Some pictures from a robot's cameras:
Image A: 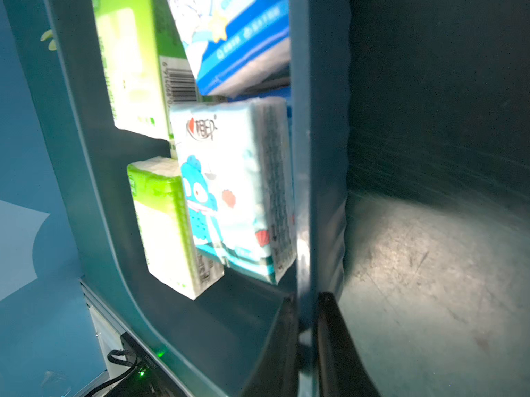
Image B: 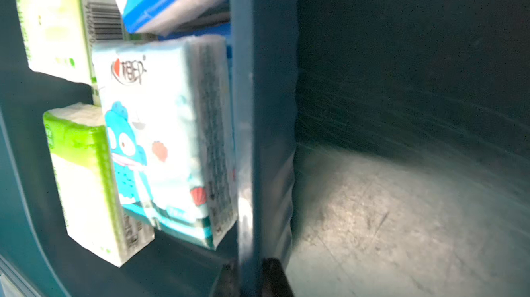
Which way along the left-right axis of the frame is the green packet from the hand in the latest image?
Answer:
left
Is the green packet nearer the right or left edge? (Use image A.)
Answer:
left
